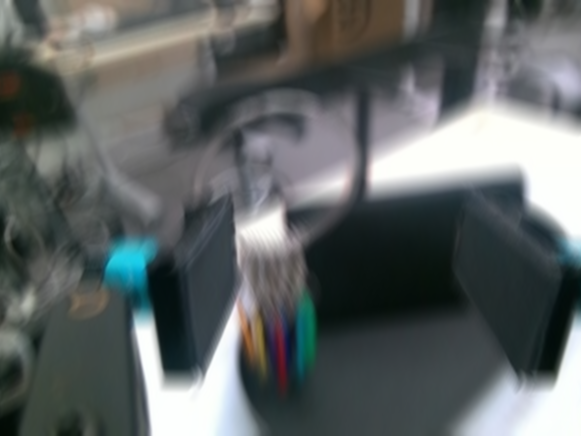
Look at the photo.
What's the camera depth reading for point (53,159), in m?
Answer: 1.98
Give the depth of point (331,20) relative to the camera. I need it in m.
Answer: 2.20
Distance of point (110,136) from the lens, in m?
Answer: 2.17
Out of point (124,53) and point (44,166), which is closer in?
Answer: point (124,53)
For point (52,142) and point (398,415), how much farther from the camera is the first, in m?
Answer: 1.91
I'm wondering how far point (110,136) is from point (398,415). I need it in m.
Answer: 2.26
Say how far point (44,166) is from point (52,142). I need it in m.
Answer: 0.27
